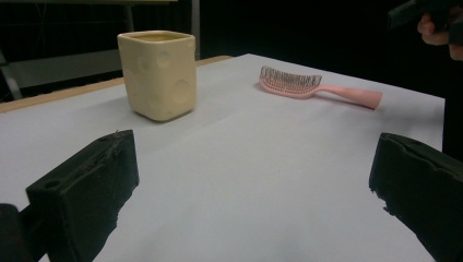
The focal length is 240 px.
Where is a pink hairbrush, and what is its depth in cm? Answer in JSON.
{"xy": [283, 84], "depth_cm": 46.5}
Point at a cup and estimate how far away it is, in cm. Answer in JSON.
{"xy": [156, 51], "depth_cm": 28.1}
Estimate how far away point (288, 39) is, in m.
1.018
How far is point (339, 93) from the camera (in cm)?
43.7
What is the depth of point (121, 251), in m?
0.170
